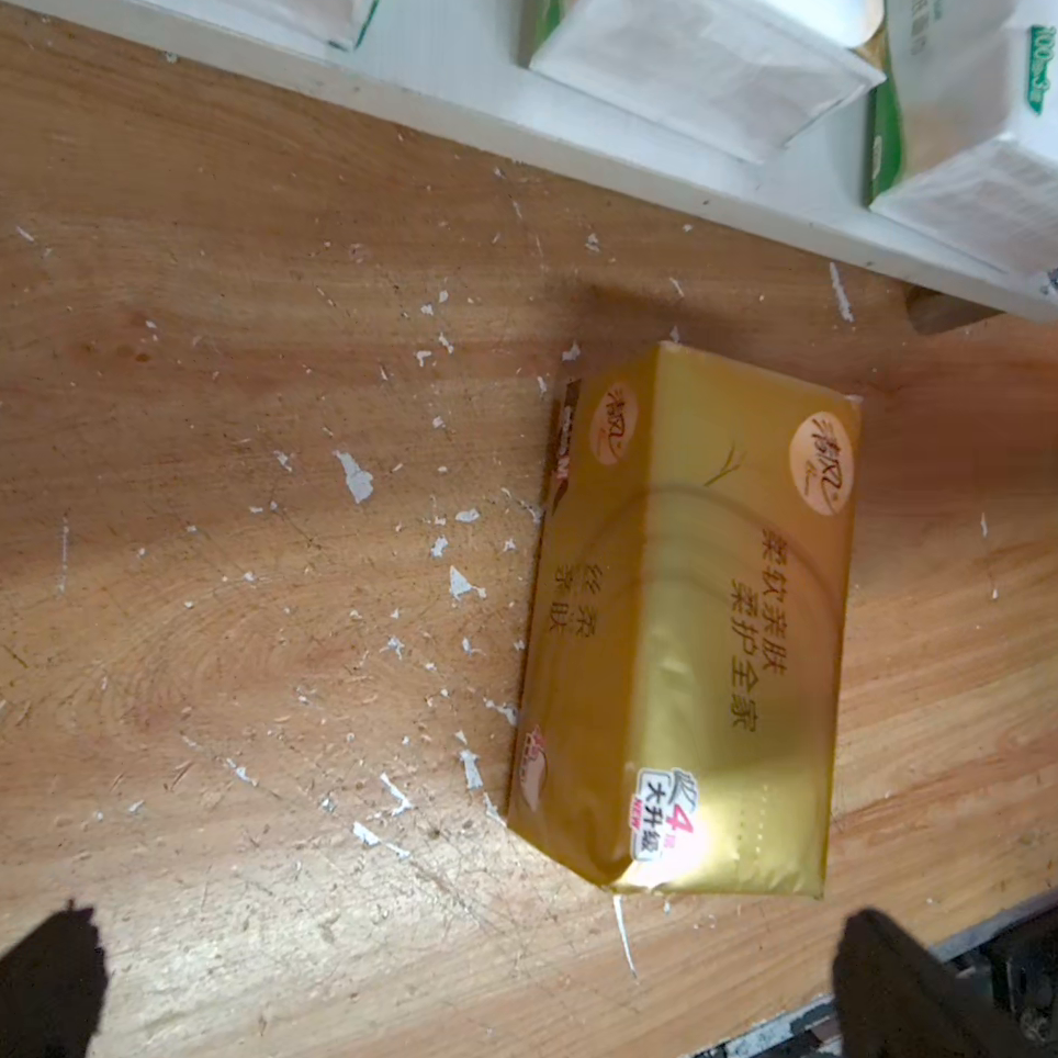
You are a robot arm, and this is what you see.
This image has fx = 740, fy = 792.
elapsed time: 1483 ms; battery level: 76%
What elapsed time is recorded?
The recorded elapsed time is 1483 ms.
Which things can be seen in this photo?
Gold tissue pack, white packs, white shelf, wooden surface, paint flakes, dark gripper tips
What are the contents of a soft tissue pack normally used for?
They are normally used for wiping the face, hands or nose.
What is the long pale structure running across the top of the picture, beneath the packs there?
It is a white shelf or board.
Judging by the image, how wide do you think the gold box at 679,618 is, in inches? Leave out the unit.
4.1
